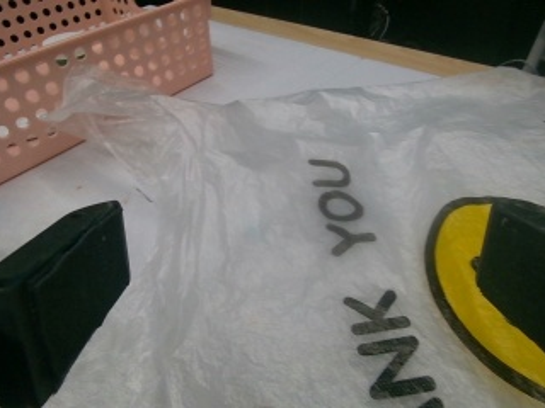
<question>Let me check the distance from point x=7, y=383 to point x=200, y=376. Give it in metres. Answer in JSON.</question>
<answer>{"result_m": 0.119}</answer>
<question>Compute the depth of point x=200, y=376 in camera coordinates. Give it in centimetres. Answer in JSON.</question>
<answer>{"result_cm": 16.6}</answer>
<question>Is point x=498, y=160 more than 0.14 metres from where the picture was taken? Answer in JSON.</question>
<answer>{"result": true}</answer>
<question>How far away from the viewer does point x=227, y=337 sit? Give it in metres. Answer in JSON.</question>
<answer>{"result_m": 0.175}</answer>
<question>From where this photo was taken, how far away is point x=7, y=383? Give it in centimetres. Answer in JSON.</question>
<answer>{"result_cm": 5.8}</answer>
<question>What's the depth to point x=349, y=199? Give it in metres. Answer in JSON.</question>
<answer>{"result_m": 0.235}</answer>
